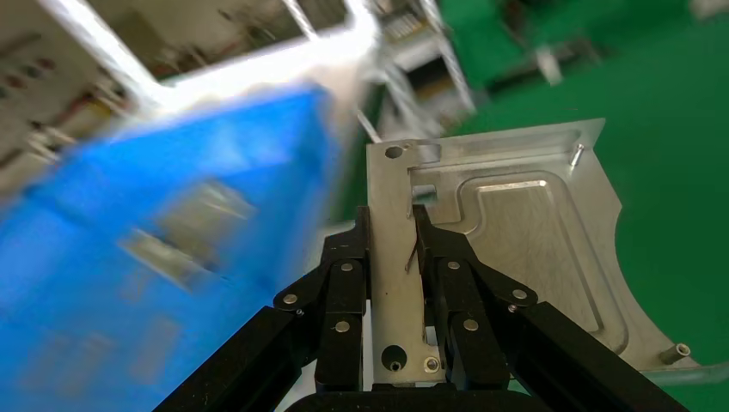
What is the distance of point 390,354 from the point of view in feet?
0.405

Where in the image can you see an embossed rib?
[516, 239]
